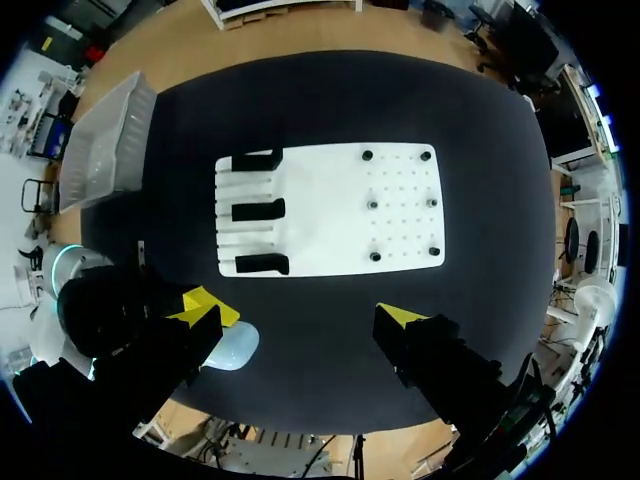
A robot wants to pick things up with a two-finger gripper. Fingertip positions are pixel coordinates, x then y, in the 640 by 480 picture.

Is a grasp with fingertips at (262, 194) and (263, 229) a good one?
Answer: Yes

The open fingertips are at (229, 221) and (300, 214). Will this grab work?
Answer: Yes

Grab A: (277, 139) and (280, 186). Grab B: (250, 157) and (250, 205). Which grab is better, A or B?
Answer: A

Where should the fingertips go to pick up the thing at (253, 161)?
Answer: [[260, 180], [261, 149]]

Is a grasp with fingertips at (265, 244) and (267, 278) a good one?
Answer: Yes

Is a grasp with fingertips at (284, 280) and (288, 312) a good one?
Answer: No

